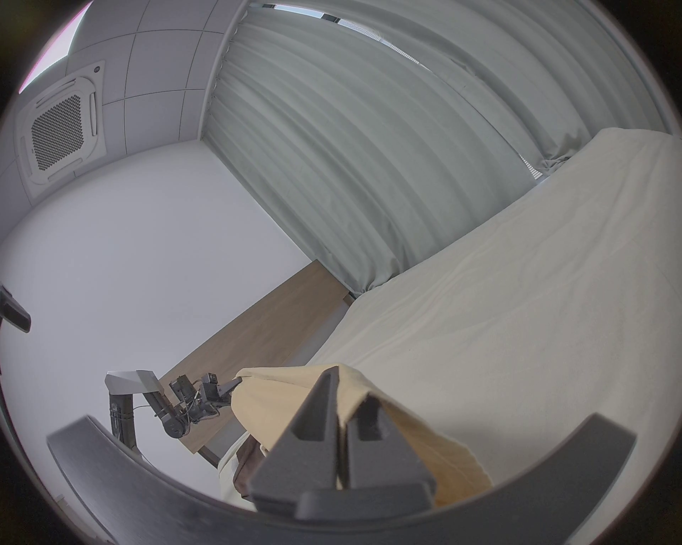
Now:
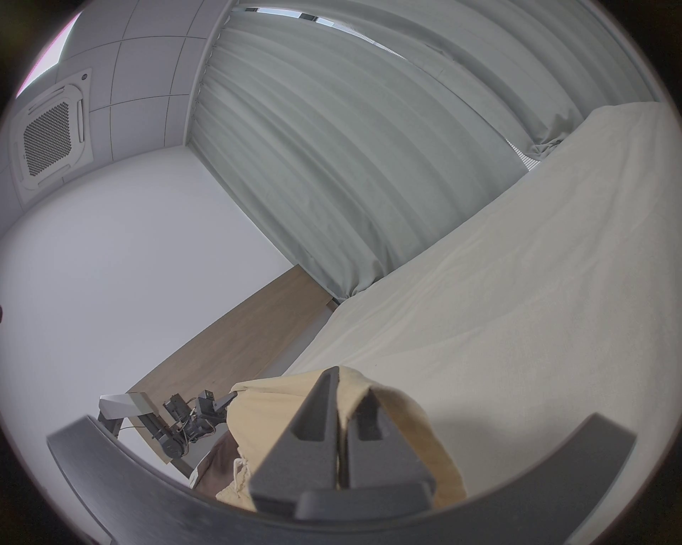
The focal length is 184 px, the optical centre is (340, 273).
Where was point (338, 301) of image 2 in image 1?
[354, 295]
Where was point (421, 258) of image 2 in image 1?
[437, 258]
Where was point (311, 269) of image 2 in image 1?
[329, 264]
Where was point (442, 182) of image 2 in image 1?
[458, 190]
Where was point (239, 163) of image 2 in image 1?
[259, 160]
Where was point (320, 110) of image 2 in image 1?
[346, 114]
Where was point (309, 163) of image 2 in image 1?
[332, 163]
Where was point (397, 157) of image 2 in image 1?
[419, 164]
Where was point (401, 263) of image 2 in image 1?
[417, 261]
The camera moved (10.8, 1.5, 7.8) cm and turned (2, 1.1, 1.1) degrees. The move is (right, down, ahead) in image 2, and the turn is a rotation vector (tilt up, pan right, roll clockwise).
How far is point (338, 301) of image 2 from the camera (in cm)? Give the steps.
Same point in image 1: (354, 295)
Lens distortion: small
Corrected for the turn = (354, 295) rotated by (-2, -1.1, -1.1) degrees = (351, 301)
Parallax in x = 351 - 338 = 13 px
Pixels from centre = 351 - 340 = 11 px
Depth = (focal length * move right - pixels from centre * move ahead) / parallax = (184 * 10.8 - 11 * 7.8) / 13 = (1987.2 - 85.8) / 13 = 1901.4 / 13 = 146.3 cm
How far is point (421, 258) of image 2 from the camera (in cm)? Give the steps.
Same point in image 1: (437, 258)
Lens distortion: too large to triangulate
Depth by eye: about 84.3 cm
